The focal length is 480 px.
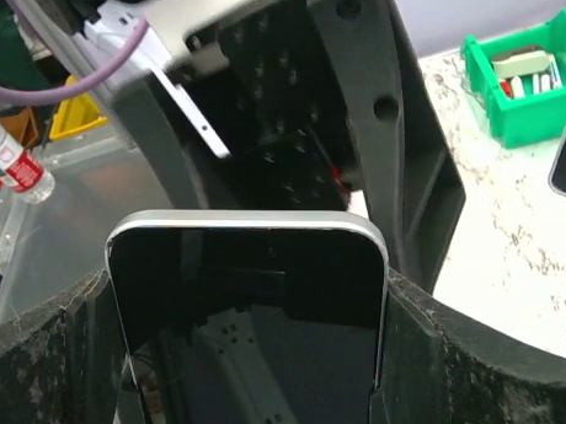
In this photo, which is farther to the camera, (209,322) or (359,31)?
(359,31)

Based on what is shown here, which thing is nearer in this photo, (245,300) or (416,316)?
(416,316)

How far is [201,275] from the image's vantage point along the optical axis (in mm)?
119

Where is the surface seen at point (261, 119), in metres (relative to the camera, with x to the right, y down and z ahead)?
(-0.009, -0.037, 0.193)

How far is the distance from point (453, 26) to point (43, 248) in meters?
0.726

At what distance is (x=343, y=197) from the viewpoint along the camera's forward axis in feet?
0.699

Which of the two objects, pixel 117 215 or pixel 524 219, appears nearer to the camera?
pixel 524 219

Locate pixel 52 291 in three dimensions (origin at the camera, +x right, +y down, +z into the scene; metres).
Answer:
(-0.336, 0.117, 0.689)

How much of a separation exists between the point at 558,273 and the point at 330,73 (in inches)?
16.11

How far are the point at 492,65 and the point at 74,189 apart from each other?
677 mm

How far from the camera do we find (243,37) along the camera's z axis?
0.169 meters

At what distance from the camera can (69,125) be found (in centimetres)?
220.8

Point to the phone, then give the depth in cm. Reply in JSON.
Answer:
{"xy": [246, 343], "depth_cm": 12.9}

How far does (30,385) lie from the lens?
0.264ft

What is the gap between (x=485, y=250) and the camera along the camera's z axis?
514 mm

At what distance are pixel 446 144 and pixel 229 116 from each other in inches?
3.36

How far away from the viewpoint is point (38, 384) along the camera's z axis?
8.3cm

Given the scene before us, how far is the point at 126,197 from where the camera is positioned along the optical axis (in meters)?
0.758
